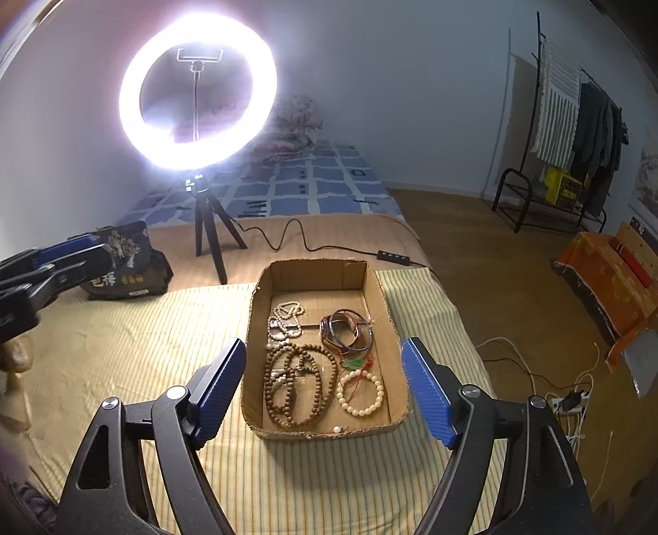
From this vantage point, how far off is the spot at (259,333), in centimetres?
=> 33
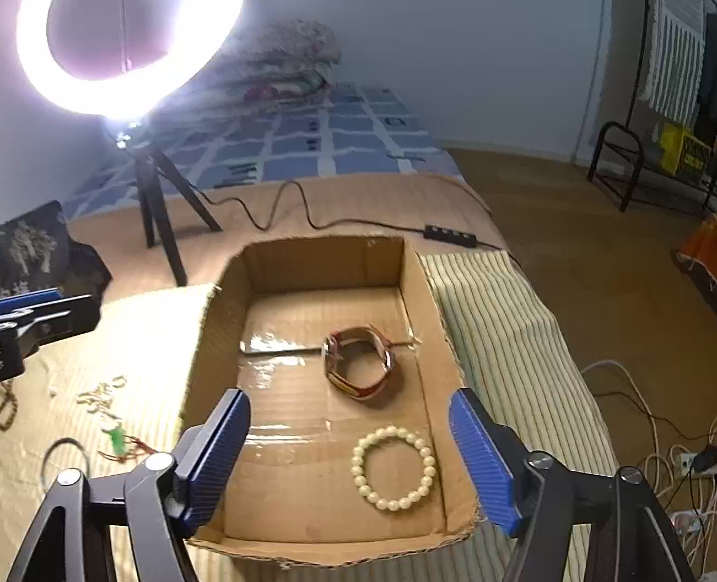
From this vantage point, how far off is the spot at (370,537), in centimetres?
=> 18
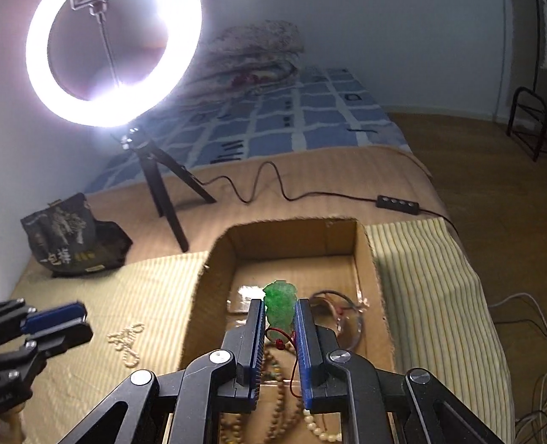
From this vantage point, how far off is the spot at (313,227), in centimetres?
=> 30
